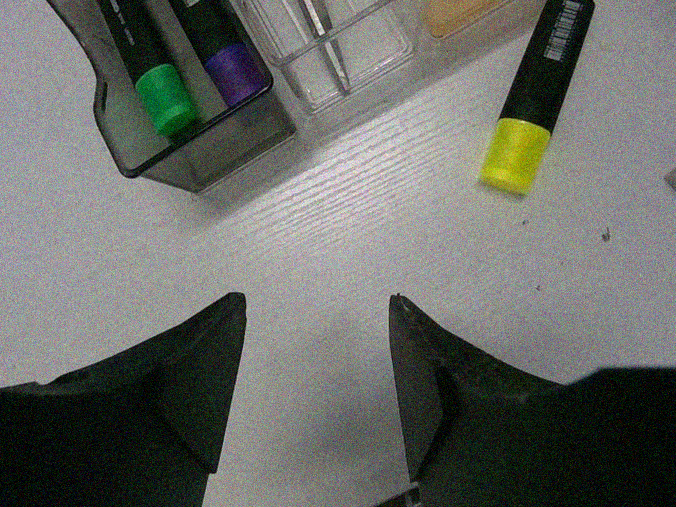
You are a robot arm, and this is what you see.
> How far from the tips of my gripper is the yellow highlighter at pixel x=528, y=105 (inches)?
5.9 in
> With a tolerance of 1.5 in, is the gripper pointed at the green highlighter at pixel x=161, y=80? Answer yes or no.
no
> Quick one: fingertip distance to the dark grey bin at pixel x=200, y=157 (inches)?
4.3 in
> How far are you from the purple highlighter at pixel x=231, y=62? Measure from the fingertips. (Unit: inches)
6.0 in
